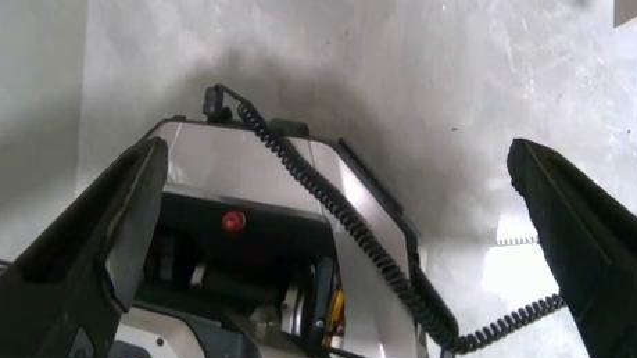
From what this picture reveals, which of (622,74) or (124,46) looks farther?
(124,46)

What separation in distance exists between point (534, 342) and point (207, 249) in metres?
0.523

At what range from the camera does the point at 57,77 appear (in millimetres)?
852

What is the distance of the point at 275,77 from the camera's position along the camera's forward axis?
31.04 inches

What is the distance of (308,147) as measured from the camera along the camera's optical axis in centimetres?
53.3

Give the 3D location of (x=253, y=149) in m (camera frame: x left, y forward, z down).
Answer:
(0.079, 0.546, -0.036)

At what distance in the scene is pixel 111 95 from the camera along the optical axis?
896mm

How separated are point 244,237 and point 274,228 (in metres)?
0.044

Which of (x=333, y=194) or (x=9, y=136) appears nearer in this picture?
(x=333, y=194)

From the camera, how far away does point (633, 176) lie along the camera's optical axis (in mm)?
657

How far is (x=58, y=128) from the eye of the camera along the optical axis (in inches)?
34.86

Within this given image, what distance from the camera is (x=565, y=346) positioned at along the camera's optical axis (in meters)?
0.708

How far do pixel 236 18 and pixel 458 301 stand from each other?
615 millimetres

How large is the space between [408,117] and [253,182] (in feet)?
1.006

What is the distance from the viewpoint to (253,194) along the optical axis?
55.6 cm

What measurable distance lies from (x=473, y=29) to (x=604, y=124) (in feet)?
0.758

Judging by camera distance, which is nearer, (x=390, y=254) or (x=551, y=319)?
(x=390, y=254)

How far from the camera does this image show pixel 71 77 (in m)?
0.883

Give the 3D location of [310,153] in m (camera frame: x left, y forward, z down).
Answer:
(0.010, 0.533, -0.030)

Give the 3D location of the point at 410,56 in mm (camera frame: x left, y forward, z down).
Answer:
(-145, 719, -196)

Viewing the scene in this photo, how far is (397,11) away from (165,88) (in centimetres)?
45.0
